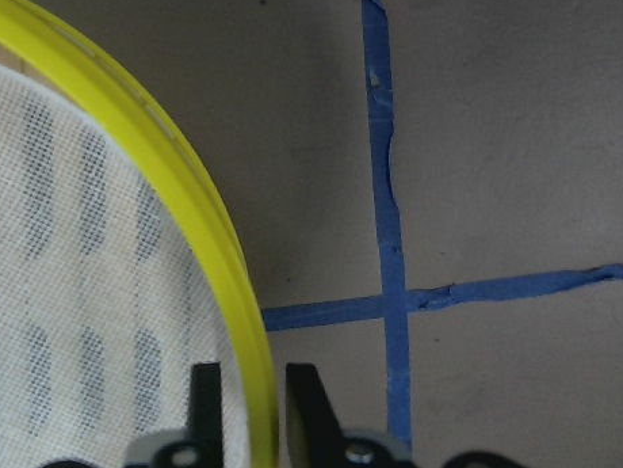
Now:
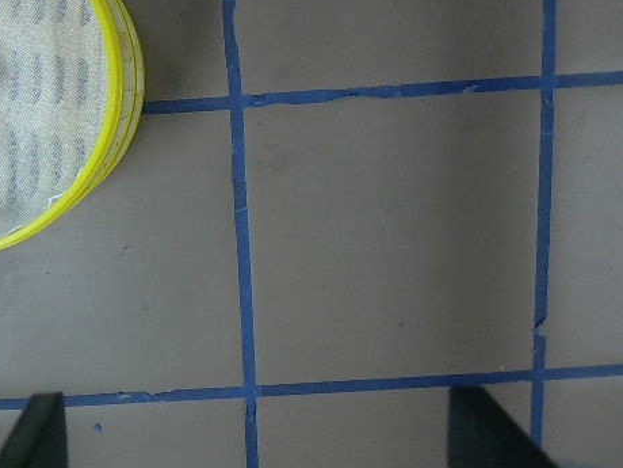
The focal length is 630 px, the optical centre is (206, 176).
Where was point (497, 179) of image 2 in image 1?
out of view
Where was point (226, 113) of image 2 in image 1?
[379, 320]
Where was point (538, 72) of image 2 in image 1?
out of view
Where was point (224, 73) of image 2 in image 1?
[373, 257]
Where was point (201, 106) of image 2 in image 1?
[331, 316]
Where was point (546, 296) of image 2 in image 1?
out of view
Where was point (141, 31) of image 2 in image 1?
[218, 189]
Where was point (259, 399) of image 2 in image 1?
out of view
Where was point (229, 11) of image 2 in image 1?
[383, 143]
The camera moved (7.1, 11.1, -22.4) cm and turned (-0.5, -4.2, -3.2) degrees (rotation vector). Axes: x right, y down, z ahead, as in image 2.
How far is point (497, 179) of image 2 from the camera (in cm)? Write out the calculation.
In image 1: out of view, so can't triangulate
Depth ≈ 48.3 cm
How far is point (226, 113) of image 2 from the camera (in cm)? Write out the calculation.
In image 1: (379, 320)
Lens distortion: small
Corrected for the turn = (379, 320) rotated by (0.5, 4.2, 3.2) degrees = (421, 328)
Shift in y = 328 - 113 = 215 px
Pixels from centre = 328 - 176 = 152 px
Depth = (focal length * move down - pixels from centre * move ahead) / shift = (630 * 11.1 - 152 * (-22.4)) / 215 = (6993 - (-3404.8)) / 215 = 10397.8 / 215 = 48.4 cm
